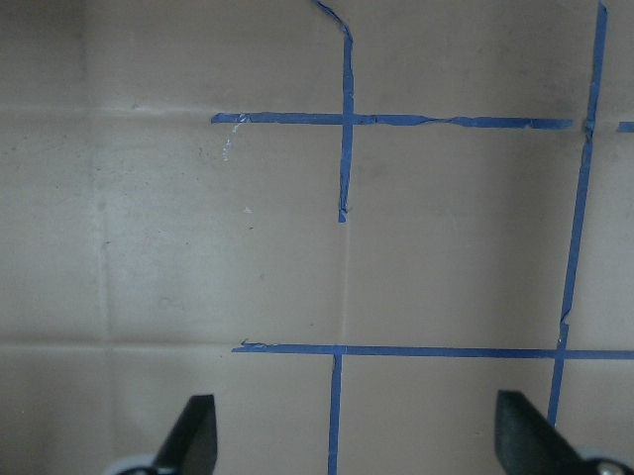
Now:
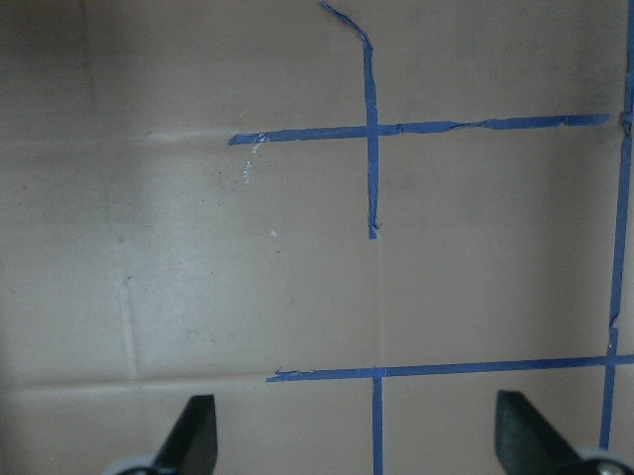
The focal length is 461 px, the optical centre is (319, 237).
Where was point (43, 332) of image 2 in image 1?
[22, 288]
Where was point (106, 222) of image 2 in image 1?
[89, 187]
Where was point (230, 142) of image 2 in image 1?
[212, 120]
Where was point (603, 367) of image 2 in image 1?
[553, 360]
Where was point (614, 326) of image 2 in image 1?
[565, 321]
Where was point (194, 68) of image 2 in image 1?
[183, 47]
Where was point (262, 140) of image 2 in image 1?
[242, 120]
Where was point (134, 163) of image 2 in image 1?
[119, 133]
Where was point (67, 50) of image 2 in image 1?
[63, 21]
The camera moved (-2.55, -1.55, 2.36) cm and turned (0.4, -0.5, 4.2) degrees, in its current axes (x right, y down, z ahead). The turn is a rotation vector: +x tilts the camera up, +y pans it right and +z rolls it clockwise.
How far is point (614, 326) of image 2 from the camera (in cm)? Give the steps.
Same point in image 1: (565, 321)
Lens distortion: small
Corrected for the turn = (565, 321) rotated by (-0.4, 0.5, -4.2) degrees = (576, 306)
Disparity in x = 576 - 614 = -38 px
Pixels from centre = 576 - 319 = 257 px
Depth = (focal length × move right - pixels from centre × move ahead) / disparity = (461 × (-2.55) - 257 × 2.36) / (-38) = (-1175.55 - 606.52) / (-38) = -1782.07 / (-38) = 46.9 cm
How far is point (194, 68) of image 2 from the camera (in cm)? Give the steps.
Same point in image 1: (183, 47)
Lens distortion: small
Corrected for the turn = (183, 47) rotated by (-0.4, 0.5, -4.2) degrees = (174, 62)
Disparity in x = 174 - 194 = -20 px
Pixels from centre = 174 - 319 = -145 px
Depth = (focal length × move right - pixels from centre × move ahead) / disparity = (461 × (-2.55) - (-145) × 2.36) / (-20) = (-1175.55 - (-342.2)) / (-20) = -833.35 / (-20) = 41.7 cm
